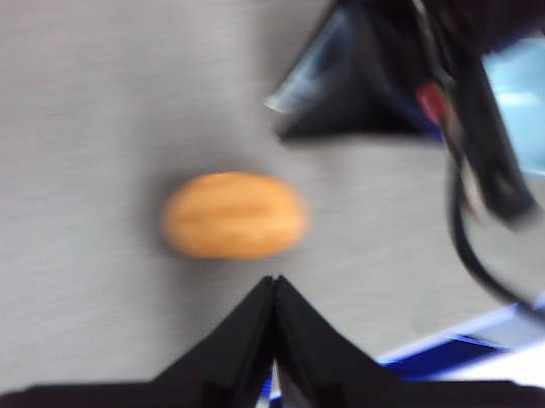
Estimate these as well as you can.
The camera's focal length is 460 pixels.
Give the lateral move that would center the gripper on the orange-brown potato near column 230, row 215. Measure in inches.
1.1 in left
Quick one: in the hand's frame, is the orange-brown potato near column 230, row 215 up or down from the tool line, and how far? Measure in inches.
1.8 in down
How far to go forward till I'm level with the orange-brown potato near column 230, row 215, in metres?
0.173 m
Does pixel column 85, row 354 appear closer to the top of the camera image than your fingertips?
no
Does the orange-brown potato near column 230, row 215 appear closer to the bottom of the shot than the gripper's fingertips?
no
